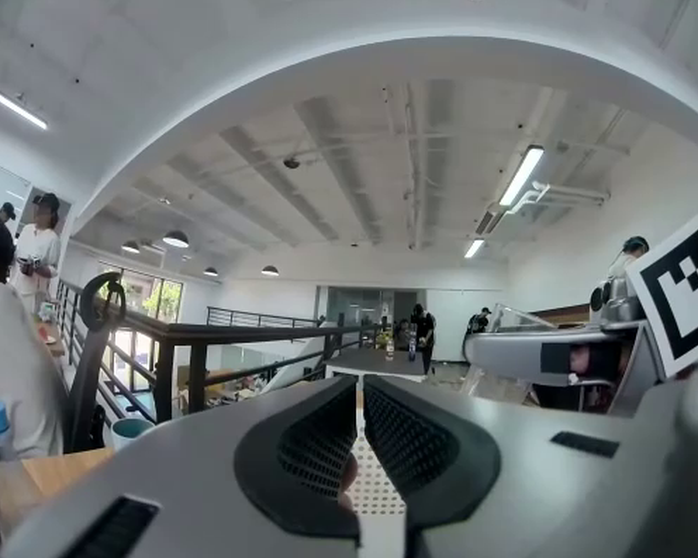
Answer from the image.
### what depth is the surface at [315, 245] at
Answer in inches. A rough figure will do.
It's about 248 inches away.

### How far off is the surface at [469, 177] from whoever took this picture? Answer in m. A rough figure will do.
It's about 2.95 meters away.

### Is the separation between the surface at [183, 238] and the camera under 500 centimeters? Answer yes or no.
yes

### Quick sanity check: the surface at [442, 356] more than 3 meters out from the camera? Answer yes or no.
yes

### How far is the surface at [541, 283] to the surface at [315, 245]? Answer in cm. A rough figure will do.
Around 590 centimeters.

